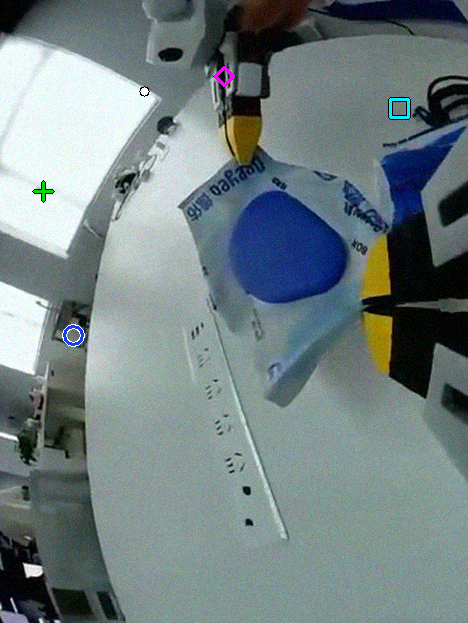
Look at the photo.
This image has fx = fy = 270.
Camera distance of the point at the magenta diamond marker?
0.6 feet
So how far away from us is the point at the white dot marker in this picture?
4.8 feet
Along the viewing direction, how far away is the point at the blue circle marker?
8.8 feet
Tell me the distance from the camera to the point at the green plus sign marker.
5.7 feet
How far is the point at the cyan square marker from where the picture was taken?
0.6 feet
